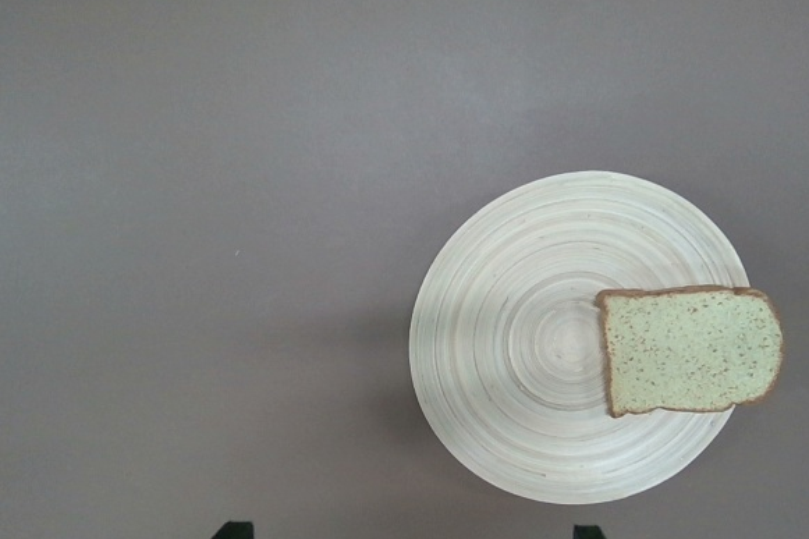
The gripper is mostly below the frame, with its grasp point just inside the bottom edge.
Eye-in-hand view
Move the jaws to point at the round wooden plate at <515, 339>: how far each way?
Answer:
right: 70 mm; up: 25 mm
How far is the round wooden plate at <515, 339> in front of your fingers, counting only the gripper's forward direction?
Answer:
334 mm
